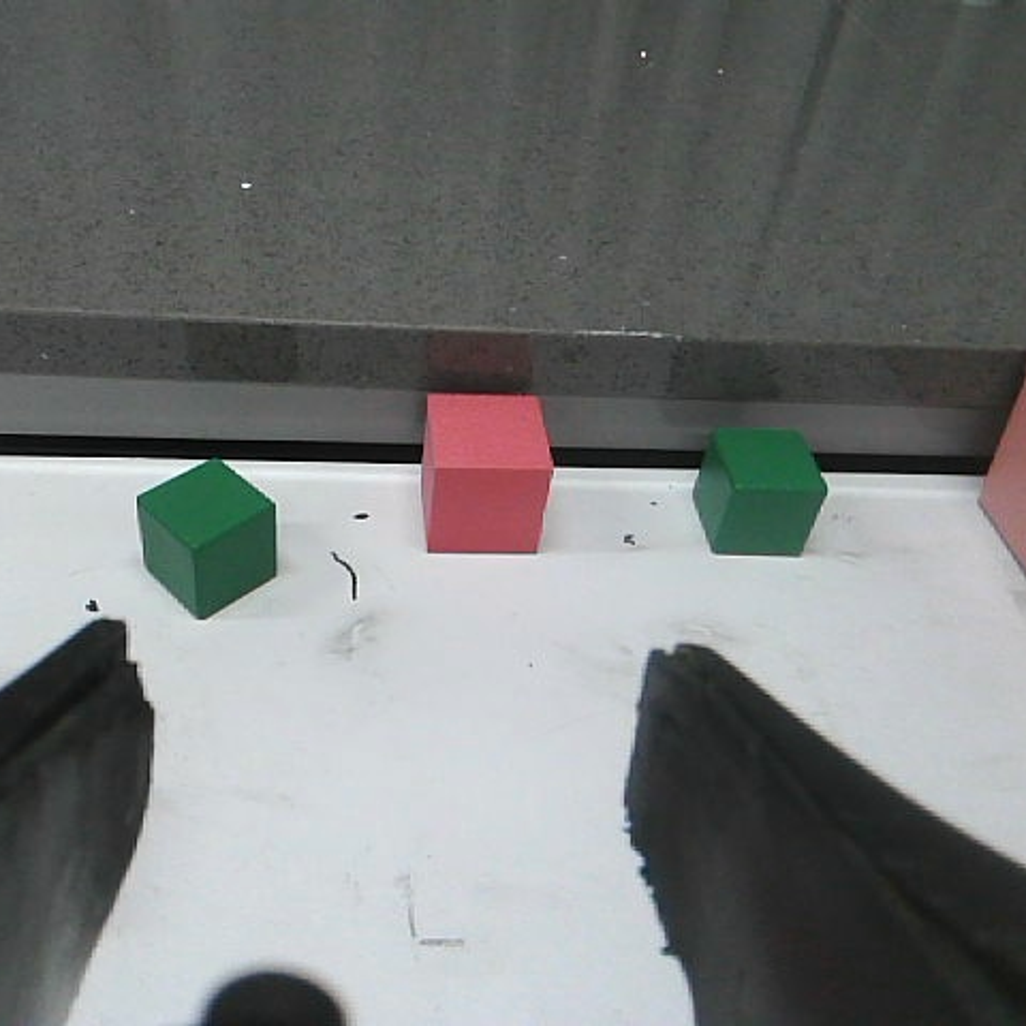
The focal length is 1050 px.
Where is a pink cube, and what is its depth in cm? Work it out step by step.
Location: (488, 458)
Endpoints: (484, 550), (489, 396)
Apparent size = sqrt((489 - 484)**2 + (550 - 396)**2) = 154 px
Actual size ~ 8.0 cm
Distance from the camera = focal length * actual size / apparent size = 1050 * 8.0 / 154 = 54.5 cm
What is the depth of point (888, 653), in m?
0.515
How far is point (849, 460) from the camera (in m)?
0.611
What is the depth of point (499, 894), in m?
0.408
